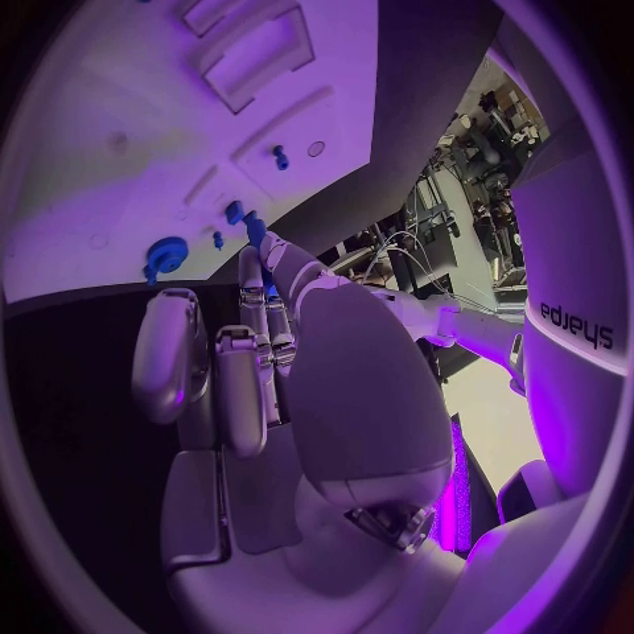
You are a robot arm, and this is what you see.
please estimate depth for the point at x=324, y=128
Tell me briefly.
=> The point at x=324, y=128 appears at a camera distance of 6.0 inches.
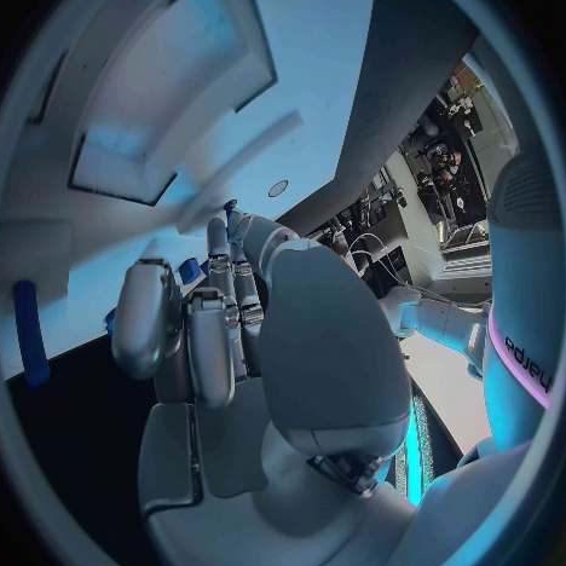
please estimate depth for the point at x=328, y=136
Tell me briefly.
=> The point at x=328, y=136 appears at a camera distance of 4.7 inches.
